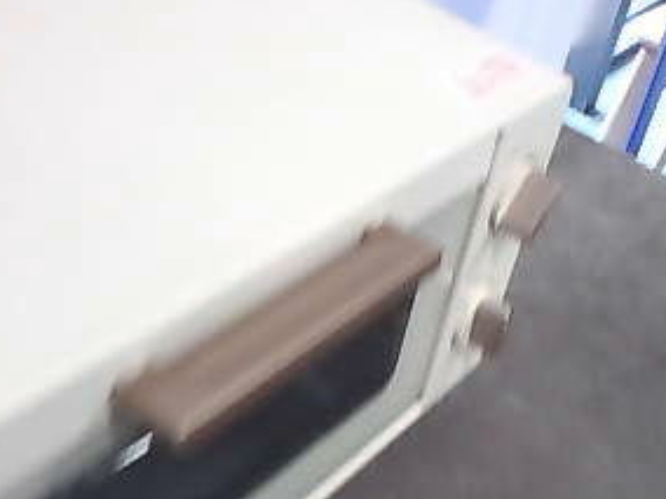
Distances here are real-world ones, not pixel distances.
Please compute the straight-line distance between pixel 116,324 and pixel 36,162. 8.0 cm
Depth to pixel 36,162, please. 36.2 cm
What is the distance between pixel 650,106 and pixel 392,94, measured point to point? 89.0 cm
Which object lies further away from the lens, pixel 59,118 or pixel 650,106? pixel 650,106
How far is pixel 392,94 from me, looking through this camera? 44.3 cm
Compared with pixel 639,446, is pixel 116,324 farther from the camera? no
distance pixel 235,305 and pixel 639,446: 34.2 cm
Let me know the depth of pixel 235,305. 33.8 cm
